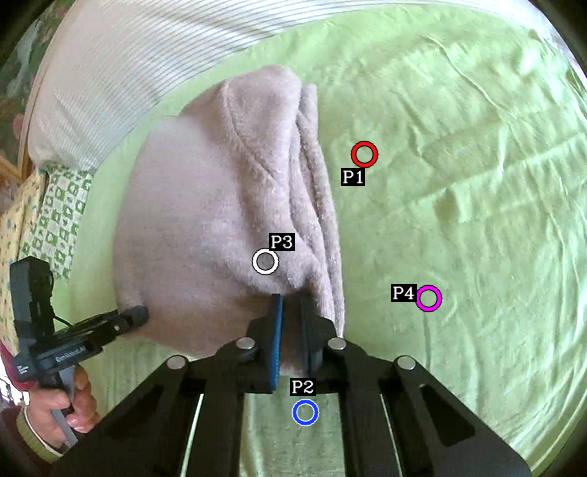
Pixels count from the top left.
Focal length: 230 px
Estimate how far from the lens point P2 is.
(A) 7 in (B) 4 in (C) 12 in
B

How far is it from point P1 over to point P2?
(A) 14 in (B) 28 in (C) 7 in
C

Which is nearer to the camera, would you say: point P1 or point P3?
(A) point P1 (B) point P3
B

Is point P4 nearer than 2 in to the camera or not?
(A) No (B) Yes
A

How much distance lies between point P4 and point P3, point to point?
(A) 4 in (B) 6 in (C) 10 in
A

